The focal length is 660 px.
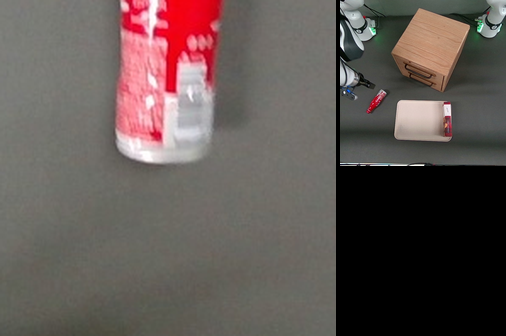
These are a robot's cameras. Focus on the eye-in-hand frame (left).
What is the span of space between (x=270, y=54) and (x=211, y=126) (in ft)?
0.183

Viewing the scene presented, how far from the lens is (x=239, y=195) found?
398mm

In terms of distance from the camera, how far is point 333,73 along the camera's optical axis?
370 millimetres

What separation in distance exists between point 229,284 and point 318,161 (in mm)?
98

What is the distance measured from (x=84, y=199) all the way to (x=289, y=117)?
0.430 ft

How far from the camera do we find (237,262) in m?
0.414

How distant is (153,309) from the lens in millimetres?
427

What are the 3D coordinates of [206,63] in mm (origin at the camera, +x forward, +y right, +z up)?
(333, 20, 53)

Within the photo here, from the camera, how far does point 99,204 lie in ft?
1.317

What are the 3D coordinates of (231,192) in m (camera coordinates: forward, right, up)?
(0.397, 0.039, -0.015)

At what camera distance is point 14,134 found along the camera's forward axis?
387 millimetres

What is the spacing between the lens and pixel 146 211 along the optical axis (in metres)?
0.403

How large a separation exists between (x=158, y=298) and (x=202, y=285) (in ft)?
0.095

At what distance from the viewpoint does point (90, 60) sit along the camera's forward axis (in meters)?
0.371

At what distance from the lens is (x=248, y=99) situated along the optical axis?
1.236 feet

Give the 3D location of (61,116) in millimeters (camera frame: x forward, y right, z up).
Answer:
(383, -59, 30)

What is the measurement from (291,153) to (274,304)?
0.105 m

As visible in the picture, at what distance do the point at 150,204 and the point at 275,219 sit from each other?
78 mm
